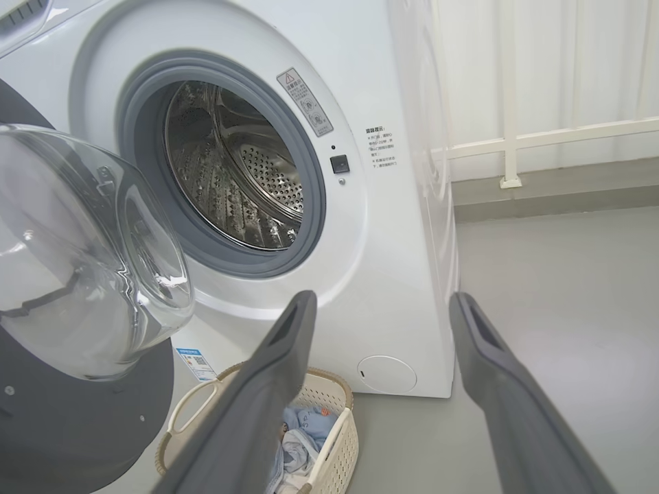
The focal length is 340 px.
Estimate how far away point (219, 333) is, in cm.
64.8
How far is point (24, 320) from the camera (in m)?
0.259
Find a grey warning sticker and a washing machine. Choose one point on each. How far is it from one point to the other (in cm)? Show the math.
Grey warning sticker: at (292, 83), depth ~ 38.6 cm
Washing machine: at (265, 100), depth ~ 40.3 cm
Offset in the image plane ~ 3.9 cm
Depth offset = 40.3 - 38.6 = 1.7 cm
Straight-line distance = sqrt(offset in the image plane**2 + depth offset**2) = sqrt(3.9**2 + 1.7**2) = 4.3 cm
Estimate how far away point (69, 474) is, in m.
0.258
